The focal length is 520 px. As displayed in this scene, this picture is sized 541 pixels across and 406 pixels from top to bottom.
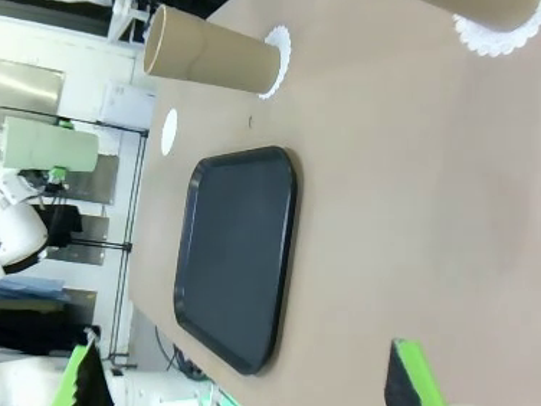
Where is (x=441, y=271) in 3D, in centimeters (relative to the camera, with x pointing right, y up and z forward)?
(12.3, -4.9, 35.9)

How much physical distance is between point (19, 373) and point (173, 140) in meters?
0.56

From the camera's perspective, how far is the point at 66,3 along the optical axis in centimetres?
424.3

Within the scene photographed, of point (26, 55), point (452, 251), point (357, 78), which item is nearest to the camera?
point (452, 251)

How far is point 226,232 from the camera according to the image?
0.69 meters

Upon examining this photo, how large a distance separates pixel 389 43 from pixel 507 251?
0.23 meters

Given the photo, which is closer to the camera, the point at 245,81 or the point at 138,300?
the point at 245,81

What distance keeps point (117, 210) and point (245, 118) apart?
3.89 metres

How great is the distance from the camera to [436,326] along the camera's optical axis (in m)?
0.35

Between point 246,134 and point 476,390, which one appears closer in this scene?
point 476,390

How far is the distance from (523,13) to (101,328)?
4.40m

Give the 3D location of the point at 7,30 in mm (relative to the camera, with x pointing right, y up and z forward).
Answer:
(-2283, 1522, 4002)

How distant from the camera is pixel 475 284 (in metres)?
0.33

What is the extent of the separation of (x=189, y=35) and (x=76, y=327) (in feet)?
13.16

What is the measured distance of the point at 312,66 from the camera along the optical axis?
0.56m

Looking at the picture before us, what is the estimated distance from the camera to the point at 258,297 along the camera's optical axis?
23.03 inches

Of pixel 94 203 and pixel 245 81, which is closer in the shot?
pixel 245 81

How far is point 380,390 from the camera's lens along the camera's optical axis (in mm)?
391

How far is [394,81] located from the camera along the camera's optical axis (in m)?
0.43

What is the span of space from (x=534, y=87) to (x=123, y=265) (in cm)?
431.1

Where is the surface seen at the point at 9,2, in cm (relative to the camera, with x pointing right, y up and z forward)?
(-230.1, 180.2, 400.2)

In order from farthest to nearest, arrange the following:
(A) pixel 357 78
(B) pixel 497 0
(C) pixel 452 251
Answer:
(A) pixel 357 78
(C) pixel 452 251
(B) pixel 497 0

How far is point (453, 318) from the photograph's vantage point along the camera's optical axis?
0.34 meters
